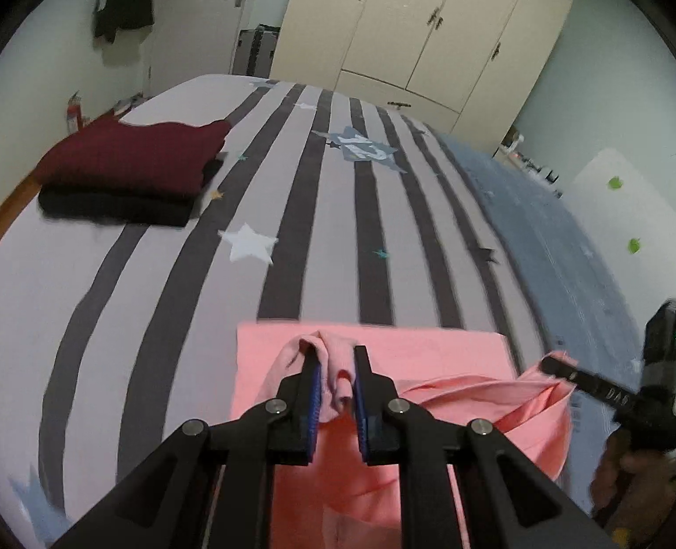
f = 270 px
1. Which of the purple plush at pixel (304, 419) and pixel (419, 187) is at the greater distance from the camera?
Not visible
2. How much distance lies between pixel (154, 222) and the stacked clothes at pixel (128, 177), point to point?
7 centimetres
